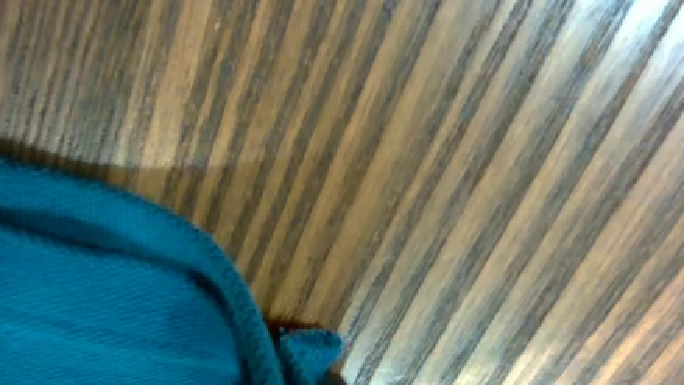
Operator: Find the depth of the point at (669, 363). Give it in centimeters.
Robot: 9.9cm
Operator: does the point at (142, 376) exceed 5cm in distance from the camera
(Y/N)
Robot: Y
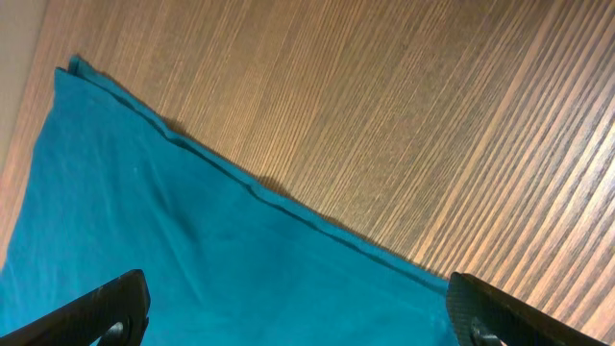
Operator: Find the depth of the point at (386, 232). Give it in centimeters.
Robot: 24.1cm
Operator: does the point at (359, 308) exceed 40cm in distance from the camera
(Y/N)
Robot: N
